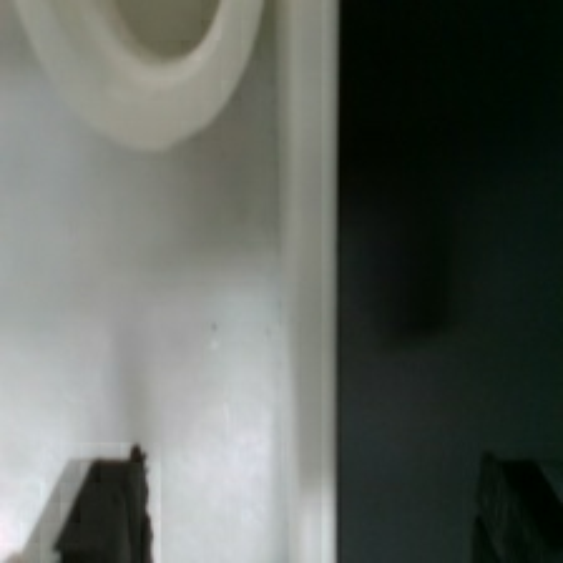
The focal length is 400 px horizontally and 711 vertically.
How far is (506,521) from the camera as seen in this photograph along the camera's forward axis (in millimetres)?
75

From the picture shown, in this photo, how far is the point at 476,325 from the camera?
102 millimetres

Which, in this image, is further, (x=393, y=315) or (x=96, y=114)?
(x=393, y=315)

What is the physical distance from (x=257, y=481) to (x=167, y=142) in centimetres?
5.0

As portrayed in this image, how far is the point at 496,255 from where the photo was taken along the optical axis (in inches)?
3.87

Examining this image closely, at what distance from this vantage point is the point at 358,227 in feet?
0.300

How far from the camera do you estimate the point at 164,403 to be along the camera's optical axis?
0.090 m

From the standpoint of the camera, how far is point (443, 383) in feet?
0.340

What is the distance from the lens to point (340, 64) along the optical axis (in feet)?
0.272

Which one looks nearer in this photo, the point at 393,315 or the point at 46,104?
the point at 46,104

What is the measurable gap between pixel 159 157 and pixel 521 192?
0.274 feet

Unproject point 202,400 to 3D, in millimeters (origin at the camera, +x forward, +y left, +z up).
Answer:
(91, 19, -16)

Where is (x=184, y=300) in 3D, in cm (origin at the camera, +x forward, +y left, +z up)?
(8.6, 2.2, -0.3)

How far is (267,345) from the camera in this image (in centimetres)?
9.0

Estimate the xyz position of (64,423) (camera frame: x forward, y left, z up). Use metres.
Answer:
(0.087, 0.049, -0.018)

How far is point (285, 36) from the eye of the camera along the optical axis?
74 millimetres

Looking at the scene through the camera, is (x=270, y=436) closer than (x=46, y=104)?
No

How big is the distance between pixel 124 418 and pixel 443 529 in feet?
0.289

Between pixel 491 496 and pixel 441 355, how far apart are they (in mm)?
26

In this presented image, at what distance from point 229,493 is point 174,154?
1.88 inches

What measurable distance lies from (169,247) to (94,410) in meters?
0.027
